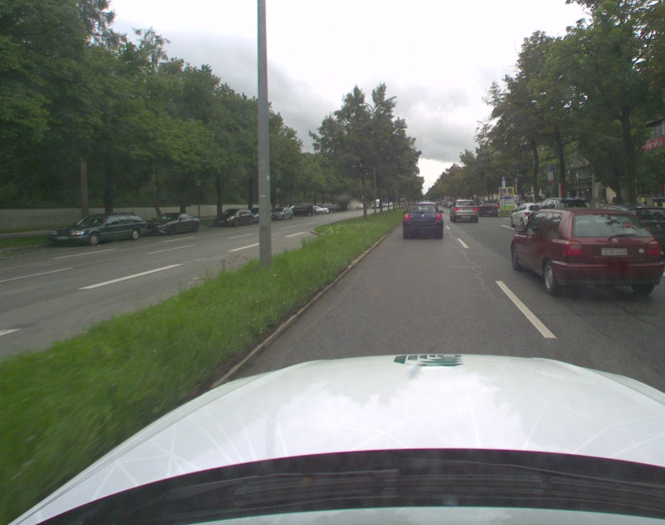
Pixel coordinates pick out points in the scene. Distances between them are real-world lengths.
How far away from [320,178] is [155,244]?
54.2m

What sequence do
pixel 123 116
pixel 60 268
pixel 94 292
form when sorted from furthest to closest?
pixel 123 116 > pixel 60 268 > pixel 94 292

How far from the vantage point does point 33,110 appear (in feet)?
59.9

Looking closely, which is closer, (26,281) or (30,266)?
(26,281)

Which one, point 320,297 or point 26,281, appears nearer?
point 320,297

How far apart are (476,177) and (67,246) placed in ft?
150

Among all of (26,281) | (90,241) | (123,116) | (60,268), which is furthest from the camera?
(123,116)

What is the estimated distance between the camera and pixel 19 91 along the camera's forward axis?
61.8ft

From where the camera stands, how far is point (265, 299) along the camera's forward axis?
561 centimetres

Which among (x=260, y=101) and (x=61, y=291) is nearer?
(x=260, y=101)

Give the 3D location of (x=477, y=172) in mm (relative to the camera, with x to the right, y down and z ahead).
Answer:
(17162, -10339, 45645)

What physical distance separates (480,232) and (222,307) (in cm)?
1669

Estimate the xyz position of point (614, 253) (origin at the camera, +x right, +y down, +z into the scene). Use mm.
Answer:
(3738, -64, 4884)

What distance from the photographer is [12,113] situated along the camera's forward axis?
17878 millimetres

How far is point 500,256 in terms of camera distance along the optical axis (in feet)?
34.6

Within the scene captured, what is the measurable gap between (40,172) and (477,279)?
44892 millimetres

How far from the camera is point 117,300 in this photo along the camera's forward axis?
303 inches

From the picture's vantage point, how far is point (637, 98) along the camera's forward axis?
12.2 meters

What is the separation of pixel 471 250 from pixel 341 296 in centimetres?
621

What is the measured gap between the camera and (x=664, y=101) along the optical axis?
13.9 m

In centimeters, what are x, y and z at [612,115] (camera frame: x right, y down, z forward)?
(1098, -560, 1375)

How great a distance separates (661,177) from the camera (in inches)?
1725

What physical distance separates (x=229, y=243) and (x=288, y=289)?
12994 millimetres
